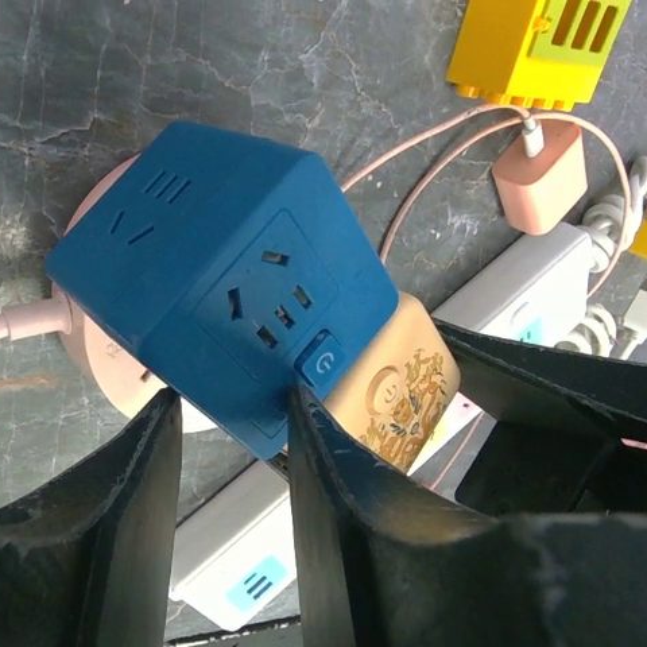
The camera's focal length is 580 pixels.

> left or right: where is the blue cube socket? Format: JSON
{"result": "left"}
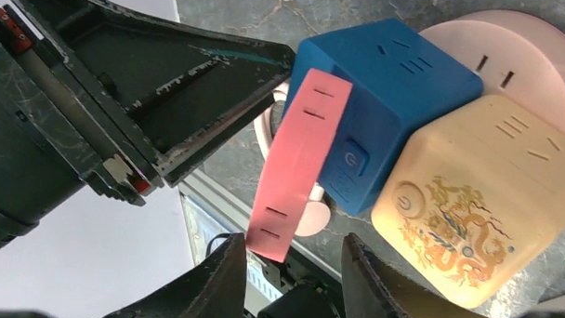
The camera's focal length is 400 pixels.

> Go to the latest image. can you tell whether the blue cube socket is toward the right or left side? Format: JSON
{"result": "right"}
